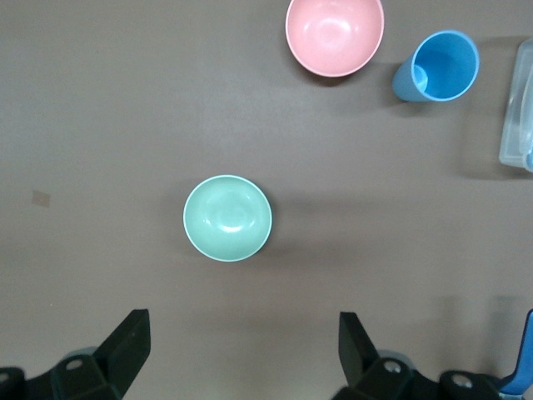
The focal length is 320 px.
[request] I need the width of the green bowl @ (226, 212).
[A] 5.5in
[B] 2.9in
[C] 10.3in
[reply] [A]
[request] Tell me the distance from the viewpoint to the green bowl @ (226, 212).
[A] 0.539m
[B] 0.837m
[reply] [A]
